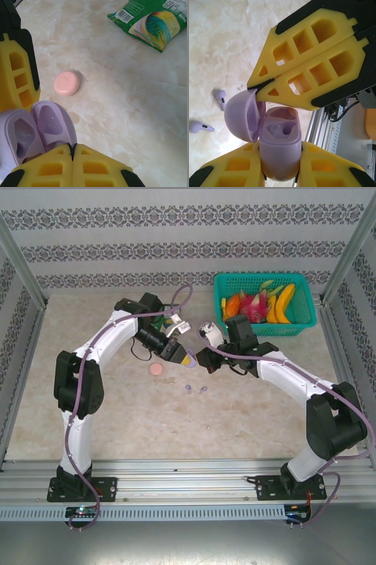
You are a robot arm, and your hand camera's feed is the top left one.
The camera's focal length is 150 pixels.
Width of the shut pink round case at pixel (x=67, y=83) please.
48 millimetres or so.
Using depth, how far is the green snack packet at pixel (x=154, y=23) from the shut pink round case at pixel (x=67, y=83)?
About 184 millimetres apart.
